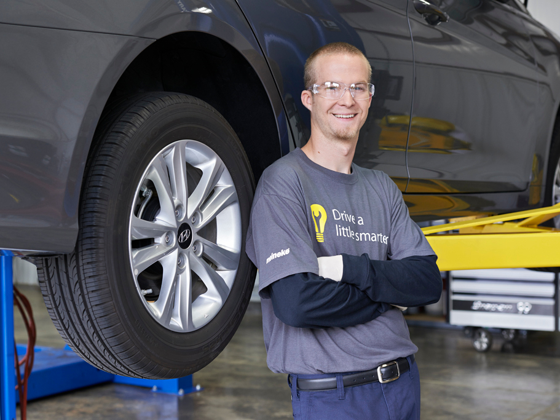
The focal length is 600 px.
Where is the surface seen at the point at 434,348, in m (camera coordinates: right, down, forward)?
(1.88, 1.69, 7.37)

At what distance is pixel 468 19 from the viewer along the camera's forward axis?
223 cm

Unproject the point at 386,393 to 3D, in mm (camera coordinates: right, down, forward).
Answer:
(281, 484, 1596)

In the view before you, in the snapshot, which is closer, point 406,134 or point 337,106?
point 337,106

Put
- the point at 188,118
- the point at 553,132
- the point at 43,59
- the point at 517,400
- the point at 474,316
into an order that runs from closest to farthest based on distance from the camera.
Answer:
1. the point at 43,59
2. the point at 188,118
3. the point at 553,132
4. the point at 517,400
5. the point at 474,316

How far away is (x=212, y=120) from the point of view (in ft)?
4.68

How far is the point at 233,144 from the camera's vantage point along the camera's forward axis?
1.49m

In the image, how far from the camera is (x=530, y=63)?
2.52 metres

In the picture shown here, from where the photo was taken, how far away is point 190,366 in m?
1.39

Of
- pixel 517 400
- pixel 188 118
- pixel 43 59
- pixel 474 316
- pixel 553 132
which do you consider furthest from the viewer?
pixel 474 316

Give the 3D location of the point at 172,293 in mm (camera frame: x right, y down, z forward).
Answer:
(-240, 185, 1346)

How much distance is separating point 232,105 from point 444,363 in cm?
572

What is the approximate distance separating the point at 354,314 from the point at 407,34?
3.04 feet

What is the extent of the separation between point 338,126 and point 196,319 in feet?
1.98

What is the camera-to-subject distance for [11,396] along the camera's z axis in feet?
8.35

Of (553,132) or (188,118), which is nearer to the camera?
(188,118)

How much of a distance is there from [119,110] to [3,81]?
290mm

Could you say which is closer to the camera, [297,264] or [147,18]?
[147,18]

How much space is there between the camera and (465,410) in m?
5.05

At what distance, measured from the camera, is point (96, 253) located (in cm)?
118

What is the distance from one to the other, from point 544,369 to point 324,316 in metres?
5.74

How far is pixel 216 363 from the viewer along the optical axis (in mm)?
6987

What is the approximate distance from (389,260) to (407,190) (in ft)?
1.32
